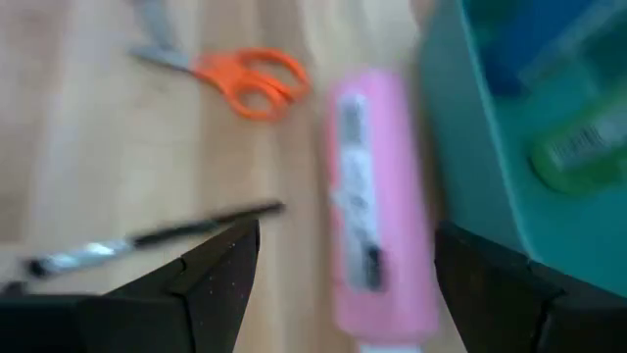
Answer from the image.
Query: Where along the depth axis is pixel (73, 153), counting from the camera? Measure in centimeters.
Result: Roughly 18.4 centimeters
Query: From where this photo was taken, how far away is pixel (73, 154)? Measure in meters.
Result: Roughly 0.184 meters
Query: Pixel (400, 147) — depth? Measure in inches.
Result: Roughly 6.3 inches
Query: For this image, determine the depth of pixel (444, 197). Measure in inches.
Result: Roughly 8.0 inches
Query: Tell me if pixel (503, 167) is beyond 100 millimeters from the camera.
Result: Yep
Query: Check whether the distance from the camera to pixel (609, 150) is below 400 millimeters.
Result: Yep
